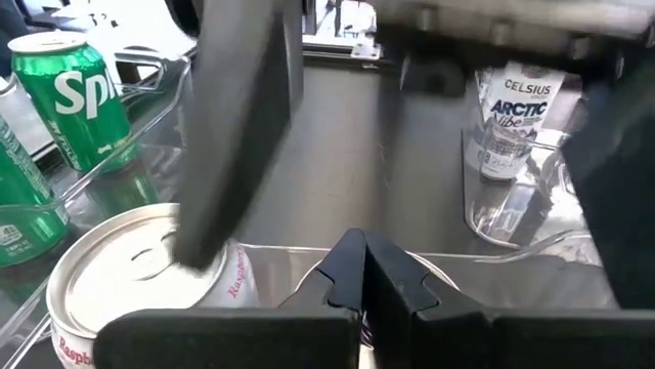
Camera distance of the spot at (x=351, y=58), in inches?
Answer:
That's 23.6 in.
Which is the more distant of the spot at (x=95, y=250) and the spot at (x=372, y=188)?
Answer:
That would be the spot at (x=372, y=188).
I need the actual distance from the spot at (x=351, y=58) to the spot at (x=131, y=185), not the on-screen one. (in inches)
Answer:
~16.8 in
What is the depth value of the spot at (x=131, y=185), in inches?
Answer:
That's 13.1 in.
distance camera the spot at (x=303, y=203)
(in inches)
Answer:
Somewhere near 12.7 in.
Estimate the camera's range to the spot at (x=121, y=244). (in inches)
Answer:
I'd say 5.0 in.
